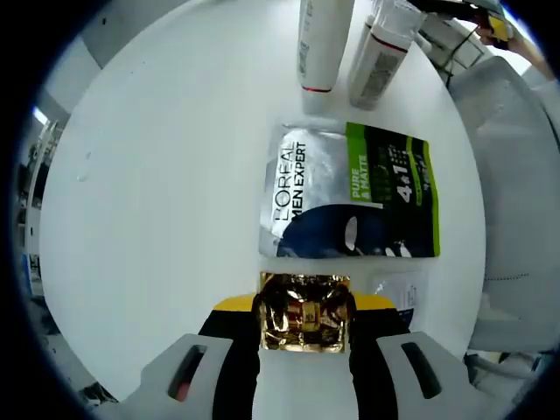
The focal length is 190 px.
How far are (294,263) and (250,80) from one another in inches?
7.44

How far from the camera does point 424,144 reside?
15.1 cm

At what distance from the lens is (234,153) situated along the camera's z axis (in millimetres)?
141

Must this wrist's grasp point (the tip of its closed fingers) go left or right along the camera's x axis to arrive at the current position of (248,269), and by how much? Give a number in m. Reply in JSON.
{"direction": "left", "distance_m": 0.033}

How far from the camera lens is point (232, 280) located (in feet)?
0.407

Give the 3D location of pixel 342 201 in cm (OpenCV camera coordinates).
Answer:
(3.3, -1.0, 13.2)

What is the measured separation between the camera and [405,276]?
0.129m

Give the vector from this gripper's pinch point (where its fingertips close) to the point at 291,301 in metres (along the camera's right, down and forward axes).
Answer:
(-0.002, 0.007, -0.008)

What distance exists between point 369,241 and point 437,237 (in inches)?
3.03

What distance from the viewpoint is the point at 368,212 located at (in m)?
0.132

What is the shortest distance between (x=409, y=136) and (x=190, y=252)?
22.4 cm

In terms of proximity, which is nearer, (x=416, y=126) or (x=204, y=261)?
(x=204, y=261)

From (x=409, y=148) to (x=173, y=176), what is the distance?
0.724 feet

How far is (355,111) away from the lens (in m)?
0.154

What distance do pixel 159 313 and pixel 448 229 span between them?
28.3cm

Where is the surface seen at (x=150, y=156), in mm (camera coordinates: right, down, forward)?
(-153, -62, 139)

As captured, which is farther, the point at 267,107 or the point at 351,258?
the point at 267,107

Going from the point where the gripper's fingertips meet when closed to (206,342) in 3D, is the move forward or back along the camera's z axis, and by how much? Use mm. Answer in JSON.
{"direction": "back", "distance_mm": 68}

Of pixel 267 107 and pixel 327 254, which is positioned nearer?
pixel 327 254

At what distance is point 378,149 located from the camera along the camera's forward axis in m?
0.143

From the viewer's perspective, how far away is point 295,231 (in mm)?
129

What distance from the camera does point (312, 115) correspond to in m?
0.150

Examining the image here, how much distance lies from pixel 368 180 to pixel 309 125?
0.069 metres

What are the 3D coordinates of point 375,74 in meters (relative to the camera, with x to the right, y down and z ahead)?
(0.062, -0.112, 0.106)

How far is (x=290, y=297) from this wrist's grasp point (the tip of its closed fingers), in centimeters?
0.9
